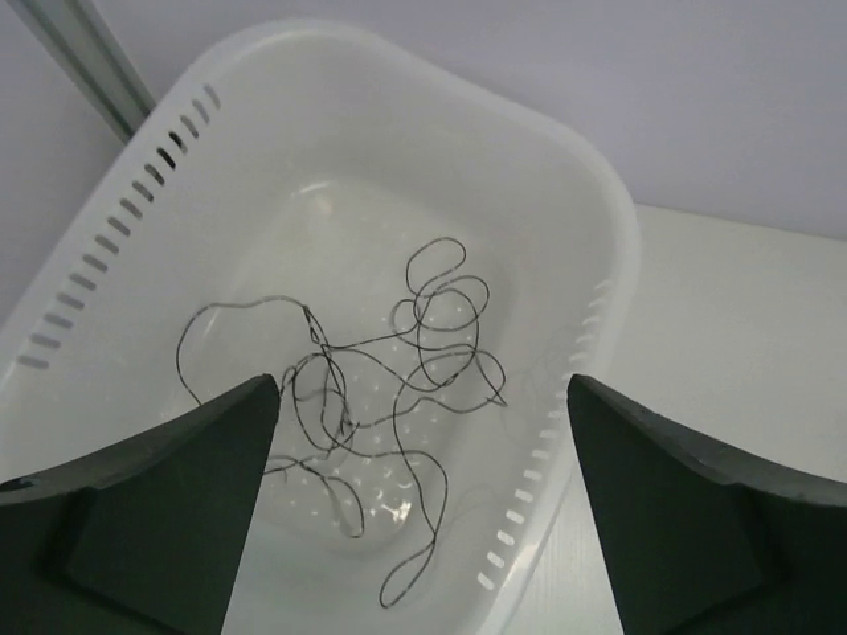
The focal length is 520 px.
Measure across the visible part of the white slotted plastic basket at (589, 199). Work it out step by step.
Physical size ~ 29.6 cm
Edge pixels: (72, 226), (567, 461)
Size in the image = sqrt((567 - 72)**2 + (461 - 226)**2) = 548 px
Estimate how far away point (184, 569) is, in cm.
9.6
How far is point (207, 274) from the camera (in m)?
0.400
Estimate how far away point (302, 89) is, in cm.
35.2
